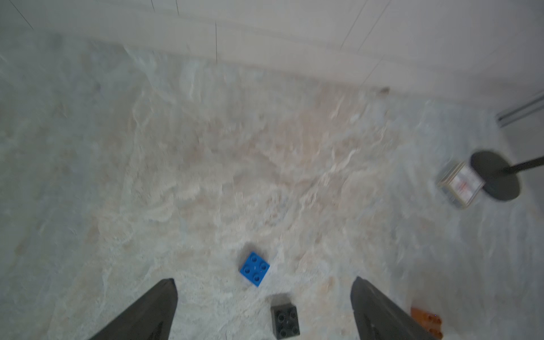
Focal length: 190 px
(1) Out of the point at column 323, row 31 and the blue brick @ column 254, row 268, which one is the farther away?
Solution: The point at column 323, row 31.
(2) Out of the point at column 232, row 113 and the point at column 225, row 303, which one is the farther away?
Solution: The point at column 232, row 113.
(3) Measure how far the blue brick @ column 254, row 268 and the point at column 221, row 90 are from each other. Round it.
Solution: About 30 cm.
